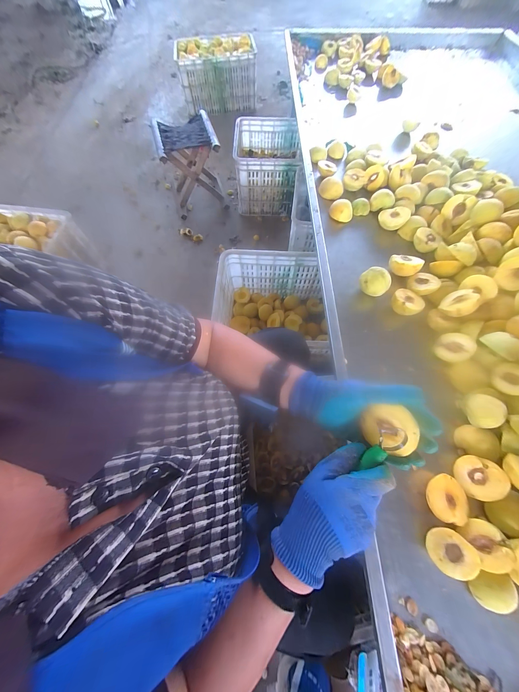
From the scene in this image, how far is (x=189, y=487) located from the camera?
23.3 cm

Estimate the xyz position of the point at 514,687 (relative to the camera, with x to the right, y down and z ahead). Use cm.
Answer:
(35.8, 48.1, 31.8)

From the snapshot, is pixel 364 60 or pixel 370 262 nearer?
pixel 370 262

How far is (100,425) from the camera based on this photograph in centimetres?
17.5

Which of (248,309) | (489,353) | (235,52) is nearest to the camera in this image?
(489,353)

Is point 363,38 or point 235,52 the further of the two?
point 235,52

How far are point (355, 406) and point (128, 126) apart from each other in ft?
8.066

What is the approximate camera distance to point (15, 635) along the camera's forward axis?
0.391ft

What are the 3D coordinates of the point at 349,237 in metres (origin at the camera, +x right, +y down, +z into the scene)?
(0.265, -0.321, 0.669)

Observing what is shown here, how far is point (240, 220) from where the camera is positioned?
49.18 inches

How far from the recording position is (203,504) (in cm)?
24.1

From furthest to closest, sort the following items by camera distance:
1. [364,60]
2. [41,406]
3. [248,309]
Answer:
1. [364,60]
2. [248,309]
3. [41,406]

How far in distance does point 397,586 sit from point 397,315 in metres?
0.525

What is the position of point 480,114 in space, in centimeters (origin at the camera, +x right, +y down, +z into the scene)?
(98.5, -103.1, 100.9)

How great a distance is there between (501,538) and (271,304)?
0.813 m

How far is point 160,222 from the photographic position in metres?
1.256

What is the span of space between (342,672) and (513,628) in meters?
0.278

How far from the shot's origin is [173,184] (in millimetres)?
1394

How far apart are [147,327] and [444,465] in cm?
56.6

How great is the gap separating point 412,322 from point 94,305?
627 millimetres

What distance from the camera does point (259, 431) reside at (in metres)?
0.582

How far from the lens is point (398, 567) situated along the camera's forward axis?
39.0 cm
